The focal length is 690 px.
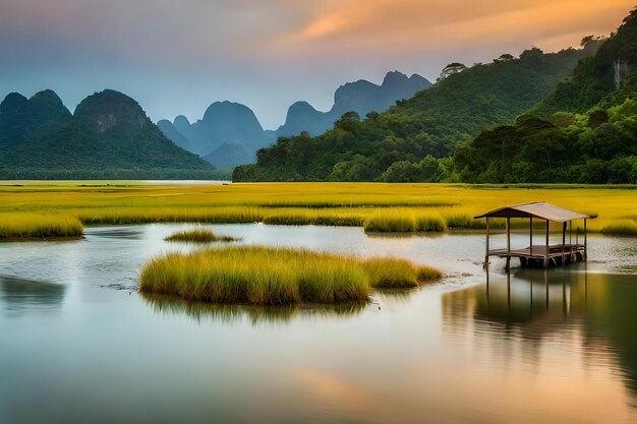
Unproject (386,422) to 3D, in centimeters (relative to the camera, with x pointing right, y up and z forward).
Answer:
(96, -298, 979)

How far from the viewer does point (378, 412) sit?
10203 millimetres

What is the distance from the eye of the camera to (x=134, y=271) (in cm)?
2630

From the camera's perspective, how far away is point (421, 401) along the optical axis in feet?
35.3

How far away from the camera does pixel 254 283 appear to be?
18516 millimetres

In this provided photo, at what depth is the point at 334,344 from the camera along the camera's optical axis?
14.6 metres

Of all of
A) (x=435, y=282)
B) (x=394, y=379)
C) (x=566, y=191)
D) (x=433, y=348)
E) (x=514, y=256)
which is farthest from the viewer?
(x=566, y=191)

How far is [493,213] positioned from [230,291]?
454 inches

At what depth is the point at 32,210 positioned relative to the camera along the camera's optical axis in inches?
2223

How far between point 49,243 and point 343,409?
30.2 m

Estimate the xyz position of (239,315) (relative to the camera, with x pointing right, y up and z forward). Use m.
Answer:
(-1.97, -2.60, 17.31)

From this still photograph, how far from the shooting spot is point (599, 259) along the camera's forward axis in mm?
29094

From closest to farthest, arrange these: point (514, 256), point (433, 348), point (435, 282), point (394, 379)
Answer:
point (394, 379), point (433, 348), point (435, 282), point (514, 256)

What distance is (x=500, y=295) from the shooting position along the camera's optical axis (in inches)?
810

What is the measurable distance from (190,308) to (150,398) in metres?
7.42

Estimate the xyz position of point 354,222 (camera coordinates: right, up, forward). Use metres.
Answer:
(2.61, -0.74, 49.97)

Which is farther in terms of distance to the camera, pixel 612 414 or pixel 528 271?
pixel 528 271

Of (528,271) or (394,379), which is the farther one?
(528,271)

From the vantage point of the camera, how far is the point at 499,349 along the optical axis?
546 inches

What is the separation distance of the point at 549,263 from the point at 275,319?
14966 mm

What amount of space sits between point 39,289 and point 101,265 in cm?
579

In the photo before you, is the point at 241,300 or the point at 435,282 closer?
the point at 241,300

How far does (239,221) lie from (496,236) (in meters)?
20.6
